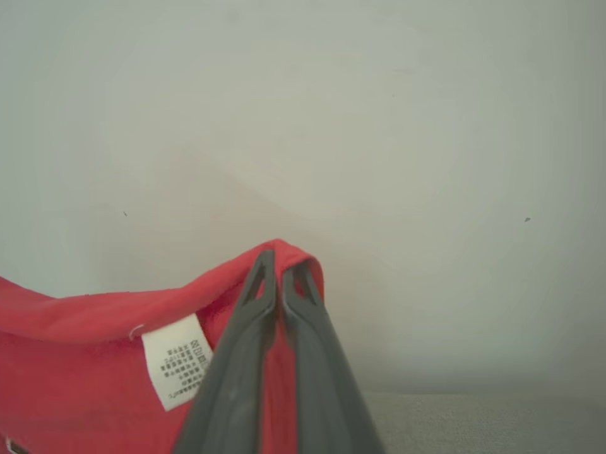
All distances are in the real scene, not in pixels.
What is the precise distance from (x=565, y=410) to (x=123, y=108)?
2.354ft

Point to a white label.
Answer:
(179, 360)

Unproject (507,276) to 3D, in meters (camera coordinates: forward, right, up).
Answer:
(0.426, 0.284, -0.069)

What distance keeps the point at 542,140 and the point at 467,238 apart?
5.39 inches

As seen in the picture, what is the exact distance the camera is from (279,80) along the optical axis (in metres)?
0.371

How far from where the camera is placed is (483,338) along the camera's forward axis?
0.471m

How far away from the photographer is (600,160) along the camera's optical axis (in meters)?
0.350

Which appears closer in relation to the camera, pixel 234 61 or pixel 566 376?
pixel 234 61

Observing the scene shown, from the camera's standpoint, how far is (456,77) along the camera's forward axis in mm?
329

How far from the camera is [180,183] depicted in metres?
0.446

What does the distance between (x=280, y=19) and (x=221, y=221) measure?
0.865ft

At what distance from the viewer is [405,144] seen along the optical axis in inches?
14.93

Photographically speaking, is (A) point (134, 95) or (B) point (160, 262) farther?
(B) point (160, 262)

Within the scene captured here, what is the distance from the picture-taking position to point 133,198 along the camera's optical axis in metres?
0.465

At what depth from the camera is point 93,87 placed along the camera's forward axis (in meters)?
0.411

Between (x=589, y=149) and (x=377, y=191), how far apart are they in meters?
0.235

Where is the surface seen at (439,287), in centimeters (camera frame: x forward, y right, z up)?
(44.7, 19.9, -8.8)
